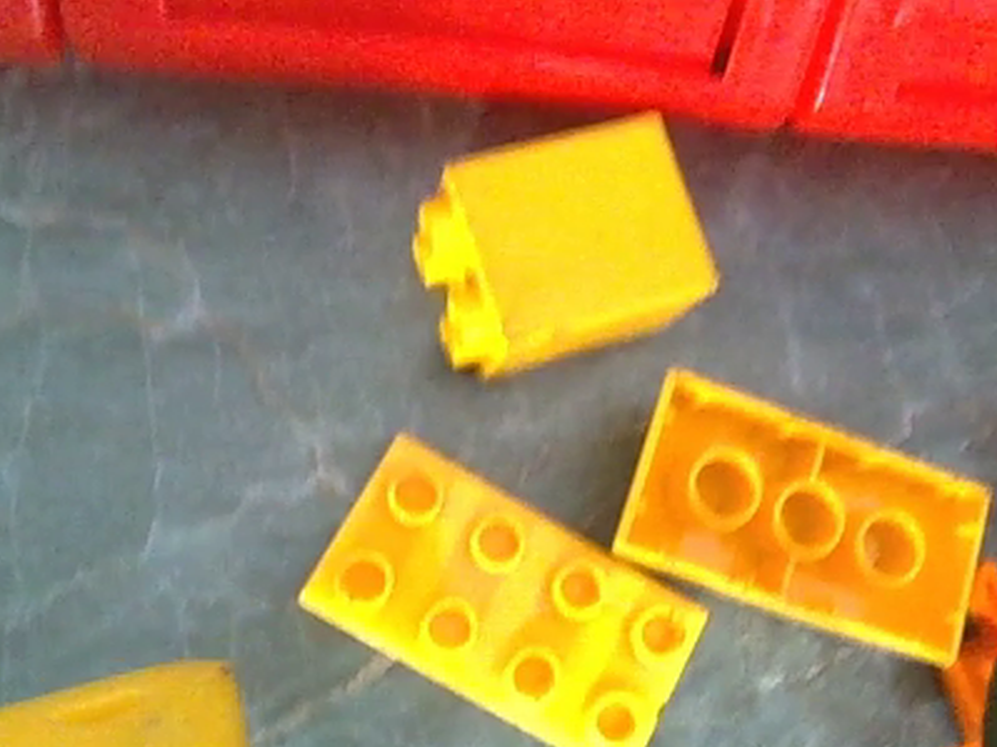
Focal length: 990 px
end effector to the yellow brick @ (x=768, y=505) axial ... 7 centimetres
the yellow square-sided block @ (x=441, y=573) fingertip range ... 8 centimetres
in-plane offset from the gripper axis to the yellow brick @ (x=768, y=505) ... Right by 3 centimetres; down by 3 centimetres
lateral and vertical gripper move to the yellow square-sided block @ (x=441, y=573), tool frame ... Left by 3 centimetres; down by 3 centimetres
